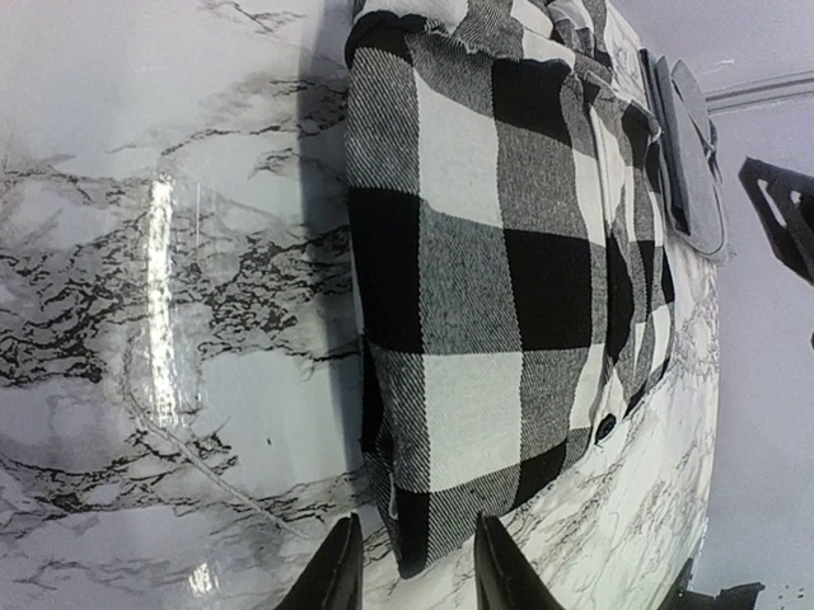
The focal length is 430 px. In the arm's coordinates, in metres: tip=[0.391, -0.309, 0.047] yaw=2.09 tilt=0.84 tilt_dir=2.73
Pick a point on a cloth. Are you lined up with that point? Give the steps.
Cloth: at (506, 225)
Spot straight below the gripper: (333, 491)
Gap right in the image ≈ 0.043 m
Gap up in the image ≈ 0.081 m
Image right, in the arm's axes = (cos(yaw), sin(yaw)) = (cos(2.09), sin(2.09)) = (-0.496, 0.868)
Image up, in the arm's axes = (-sin(yaw), cos(yaw)) = (-0.868, -0.496)
Move = gap right × image right + gap up × image up = 0.043 × (-0.496, 0.868) + 0.081 × (-0.868, -0.496) = (-0.092, -0.003) m
New position = tip + move = (0.391, -0.309) + (-0.092, -0.003) = (0.299, -0.312) m
Length of the move = √((-0.092)² + (-0.003)²) = 0.092 m
Lined up (within 0.02 m)? 0.092 ≥ 0.02, so no
